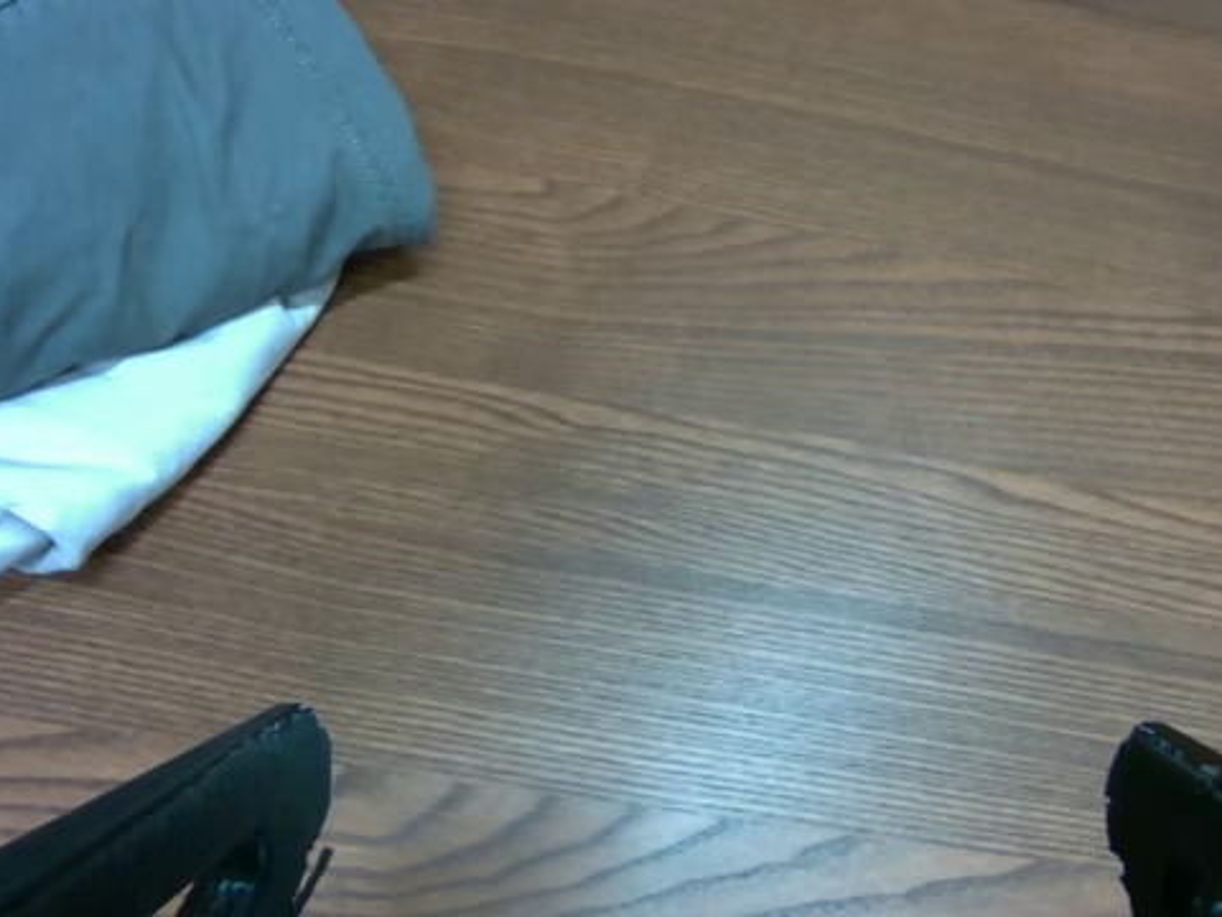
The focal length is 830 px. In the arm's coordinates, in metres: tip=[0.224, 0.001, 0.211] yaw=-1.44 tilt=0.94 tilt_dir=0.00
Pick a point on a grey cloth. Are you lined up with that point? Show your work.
Grey cloth: pixel (166, 156)
Going straight down, the gripper lands at: (615, 837)
Gap right in the picture ≈ -0.177 m
Gap up in the picture ≈ 0.213 m
Picture right, in the arm's axes = (cos(yaw), sin(yaw)) = (cos(-1.44), sin(-1.44)) = (0.130, -0.991)
Picture up, in the arm's axes = (-sin(yaw), cos(yaw)) = (0.991, 0.130)
Move = gap right × picture right + gap up × picture up = -0.177 × (0.130, -0.991) + 0.213 × (0.991, 0.130) = (0.188, 0.203) m
Target = tip + move = (0.224, 0.001) + (0.188, 0.203) = (0.412, 0.204) m
Length of the move = √(0.188² + 0.203²) = 0.277 m
Lined up (within 0.02 m)? 0.277 ≥ 0.02, so no
